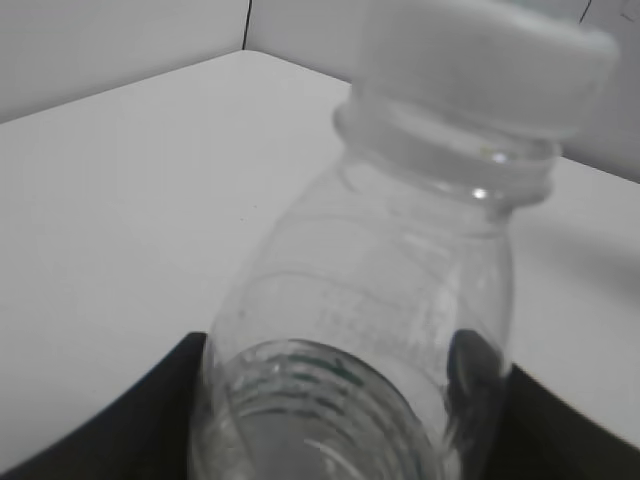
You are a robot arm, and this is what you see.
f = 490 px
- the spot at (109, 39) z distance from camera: 15 in.
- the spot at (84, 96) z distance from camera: 15 in.
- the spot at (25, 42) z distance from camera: 13 in.
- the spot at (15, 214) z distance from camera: 10 in.
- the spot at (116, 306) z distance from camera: 8 in.
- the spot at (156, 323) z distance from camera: 8 in.
